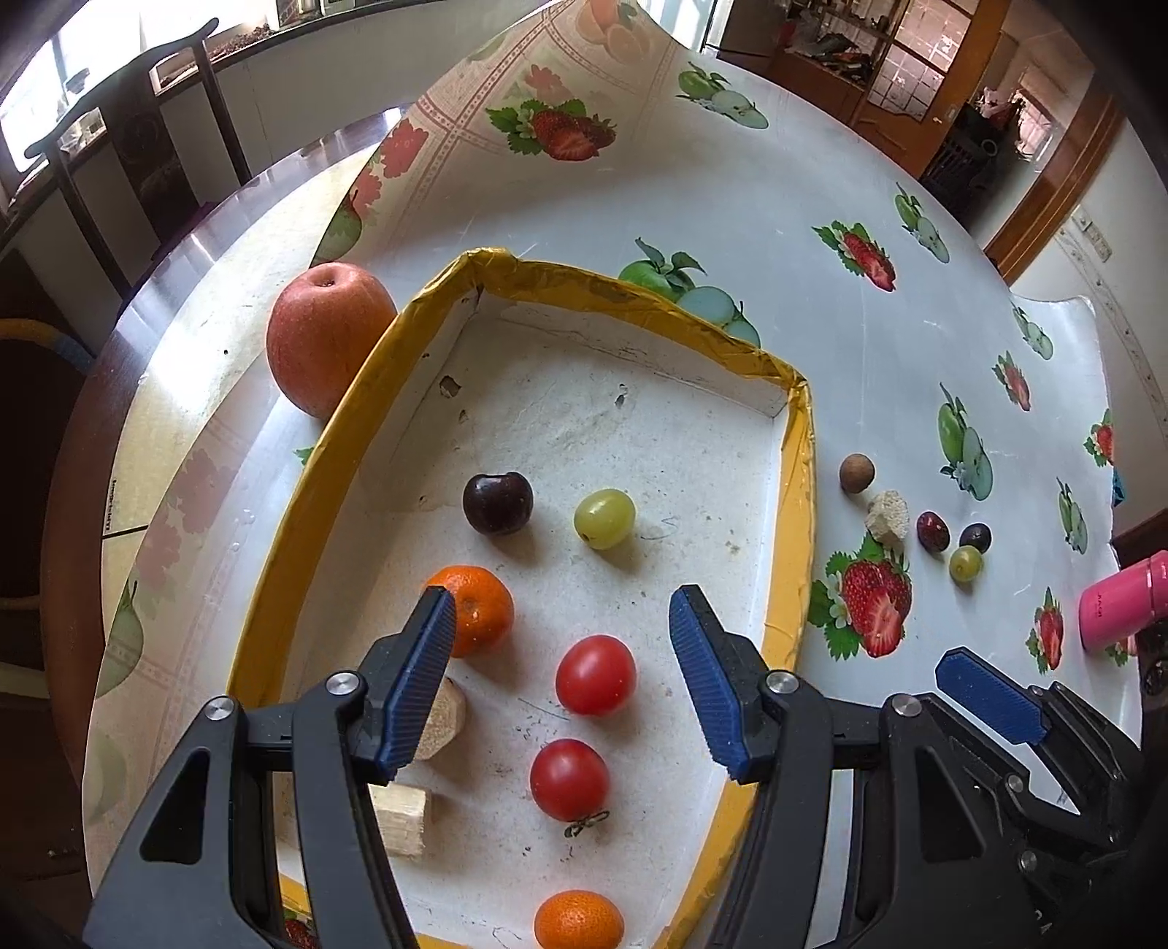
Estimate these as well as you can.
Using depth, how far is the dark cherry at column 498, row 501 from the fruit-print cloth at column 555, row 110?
29.5 cm.

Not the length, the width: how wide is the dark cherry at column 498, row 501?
2.8 cm.

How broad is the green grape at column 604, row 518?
2.6 cm.

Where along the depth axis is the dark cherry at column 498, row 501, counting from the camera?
17.7 cm.

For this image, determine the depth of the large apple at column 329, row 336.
16.2 cm.

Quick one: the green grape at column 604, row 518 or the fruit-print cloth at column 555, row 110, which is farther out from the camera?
The fruit-print cloth.

